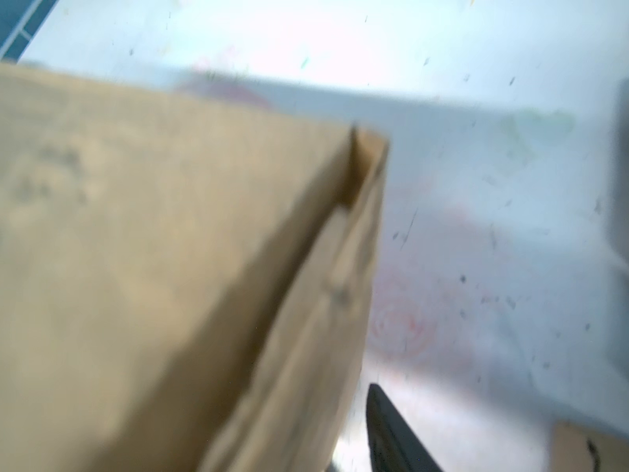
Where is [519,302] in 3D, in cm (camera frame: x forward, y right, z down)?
(16.1, 11.9, 3.7)

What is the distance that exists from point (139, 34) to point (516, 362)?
0.515 m

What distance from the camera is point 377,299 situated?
179 mm

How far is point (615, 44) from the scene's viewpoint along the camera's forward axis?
0.199m

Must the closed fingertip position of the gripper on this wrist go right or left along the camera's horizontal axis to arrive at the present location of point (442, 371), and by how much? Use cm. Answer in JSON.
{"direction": "right", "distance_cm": 8.1}

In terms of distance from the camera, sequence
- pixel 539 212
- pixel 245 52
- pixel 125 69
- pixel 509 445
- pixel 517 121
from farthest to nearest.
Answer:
pixel 125 69 > pixel 245 52 > pixel 517 121 > pixel 539 212 > pixel 509 445

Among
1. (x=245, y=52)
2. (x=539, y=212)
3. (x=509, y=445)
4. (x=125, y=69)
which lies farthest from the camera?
(x=125, y=69)

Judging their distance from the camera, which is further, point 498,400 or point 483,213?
point 483,213

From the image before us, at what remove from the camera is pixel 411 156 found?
0.677 ft

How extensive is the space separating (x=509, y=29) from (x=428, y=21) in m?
0.062

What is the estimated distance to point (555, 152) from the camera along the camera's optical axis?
185 mm

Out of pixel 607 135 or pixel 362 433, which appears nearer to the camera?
pixel 362 433

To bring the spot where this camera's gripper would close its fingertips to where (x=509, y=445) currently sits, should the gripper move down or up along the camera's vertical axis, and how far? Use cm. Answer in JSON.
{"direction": "down", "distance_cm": 4.8}

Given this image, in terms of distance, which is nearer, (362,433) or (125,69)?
(362,433)

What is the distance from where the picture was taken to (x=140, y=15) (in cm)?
37.1

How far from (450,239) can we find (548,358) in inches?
3.03

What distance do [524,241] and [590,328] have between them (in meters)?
0.052

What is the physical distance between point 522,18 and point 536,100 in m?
0.074

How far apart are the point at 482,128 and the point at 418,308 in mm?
131

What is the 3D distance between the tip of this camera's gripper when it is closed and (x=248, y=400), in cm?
2.7

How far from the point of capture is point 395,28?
0.823 feet

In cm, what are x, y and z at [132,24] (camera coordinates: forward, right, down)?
(36.9, -25.5, -27.5)

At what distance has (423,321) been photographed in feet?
0.553

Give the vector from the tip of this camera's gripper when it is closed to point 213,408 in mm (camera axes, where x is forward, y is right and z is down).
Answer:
(41, -46, 30)

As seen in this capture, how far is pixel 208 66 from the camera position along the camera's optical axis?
299mm

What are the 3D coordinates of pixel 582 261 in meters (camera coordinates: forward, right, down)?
(0.161, 0.153, 0.014)

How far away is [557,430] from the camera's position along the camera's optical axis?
0.138m
